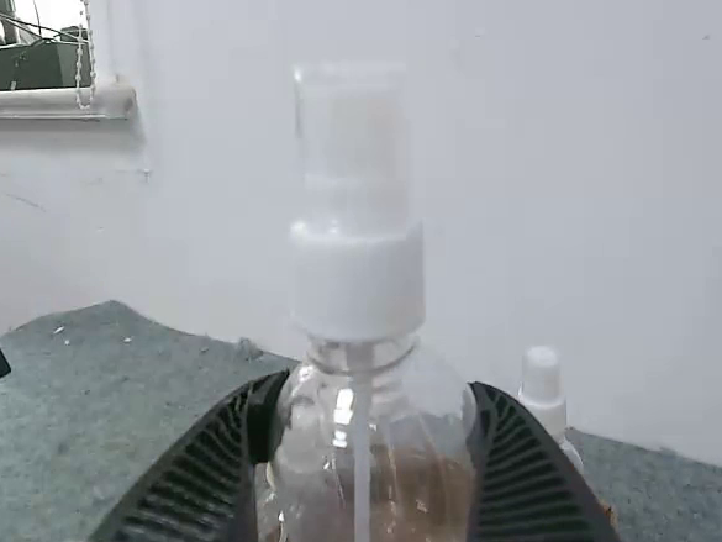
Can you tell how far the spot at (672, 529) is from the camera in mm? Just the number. 343
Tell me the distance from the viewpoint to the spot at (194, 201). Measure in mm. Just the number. 588
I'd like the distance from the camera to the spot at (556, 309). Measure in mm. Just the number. 431
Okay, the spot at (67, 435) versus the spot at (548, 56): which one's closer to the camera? spot at (548, 56)
